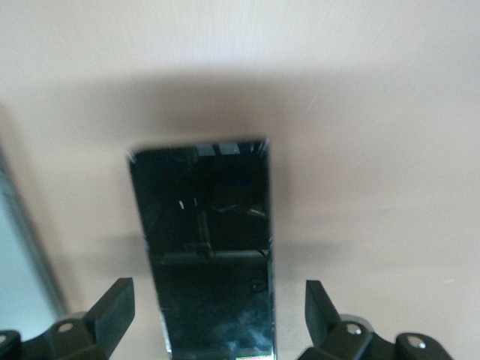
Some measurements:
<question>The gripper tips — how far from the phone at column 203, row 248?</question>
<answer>About 2.9 centimetres.</answer>
